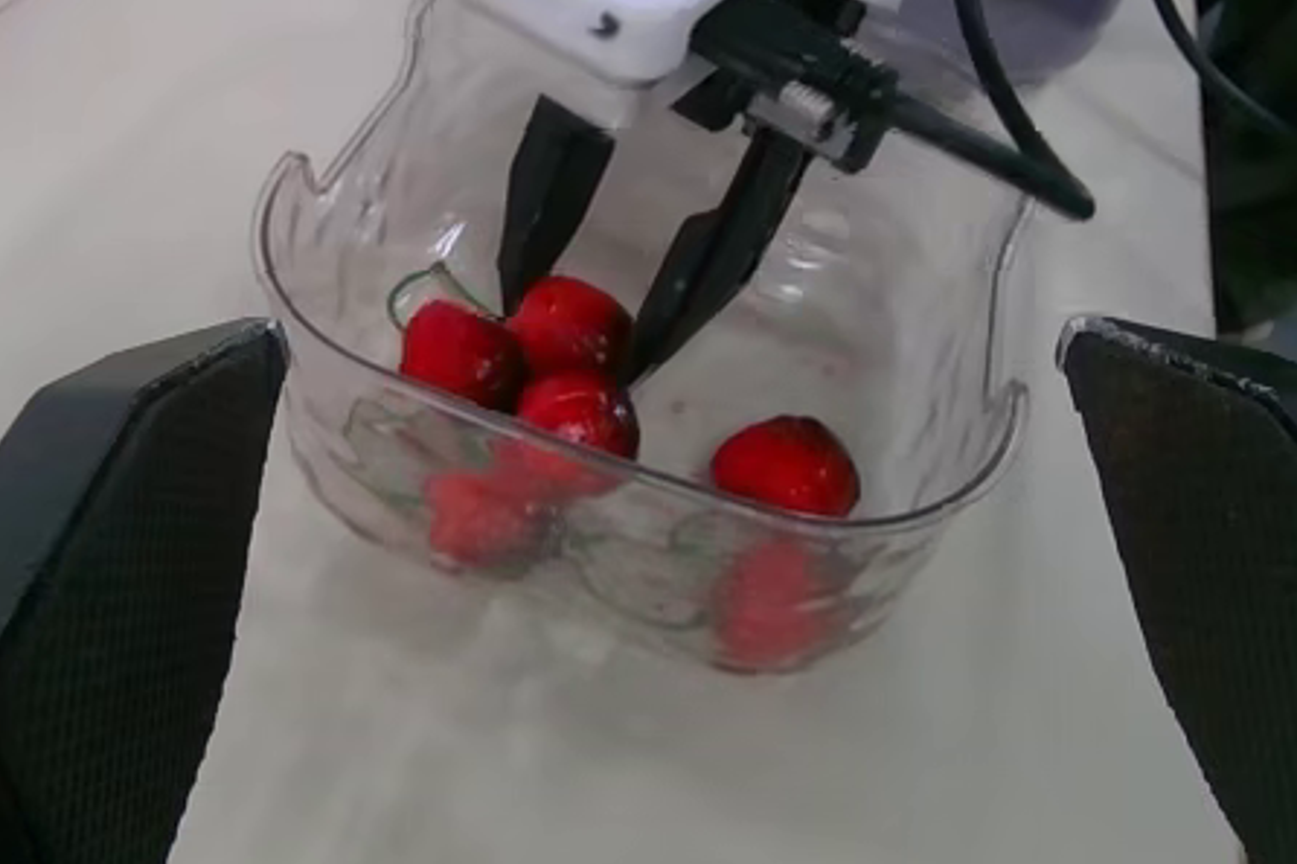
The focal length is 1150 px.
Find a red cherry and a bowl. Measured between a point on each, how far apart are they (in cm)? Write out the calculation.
Red cherry: at (786, 461), depth: about 26.1 cm
Bowl: at (870, 315), depth: about 32.3 cm
Offset across the image: about 4.7 cm
Depth offset = 32.3 - 26.1 = 6.2 cm
Total distance = sqrt(offset across the image^2 + depth offset^2) = sqrt(4.7^2 + 6.2^2) = 7.8 cm
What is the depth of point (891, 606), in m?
0.25
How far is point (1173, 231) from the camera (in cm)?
37.8
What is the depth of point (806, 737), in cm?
23.8
